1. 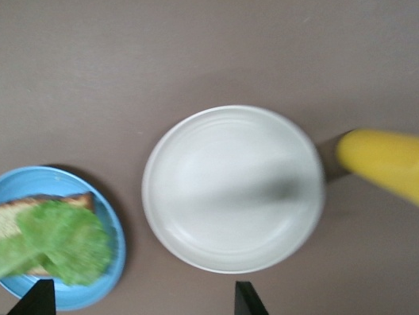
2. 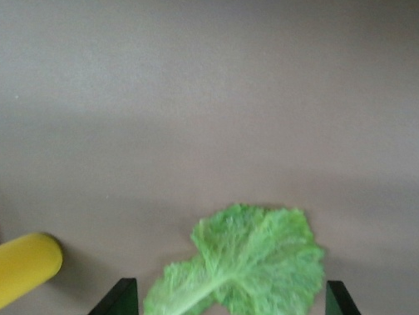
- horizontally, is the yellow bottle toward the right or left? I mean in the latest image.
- left
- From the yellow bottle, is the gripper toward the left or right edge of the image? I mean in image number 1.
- left
